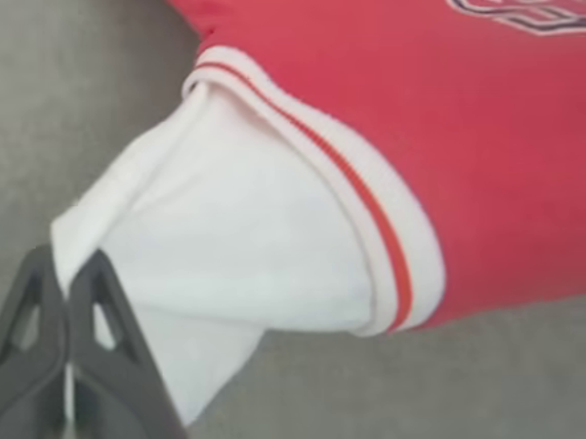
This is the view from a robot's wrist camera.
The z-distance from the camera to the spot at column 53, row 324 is 0.077 m.
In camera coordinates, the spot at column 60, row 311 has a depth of 0.079 m.
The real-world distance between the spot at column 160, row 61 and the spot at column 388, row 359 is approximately 0.128 m.
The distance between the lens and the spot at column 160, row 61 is 0.240 m.
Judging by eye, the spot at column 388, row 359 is 0.224 m from the camera.
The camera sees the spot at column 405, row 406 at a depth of 0.221 m.
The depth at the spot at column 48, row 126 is 0.218 m.
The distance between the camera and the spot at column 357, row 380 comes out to 0.219 m.
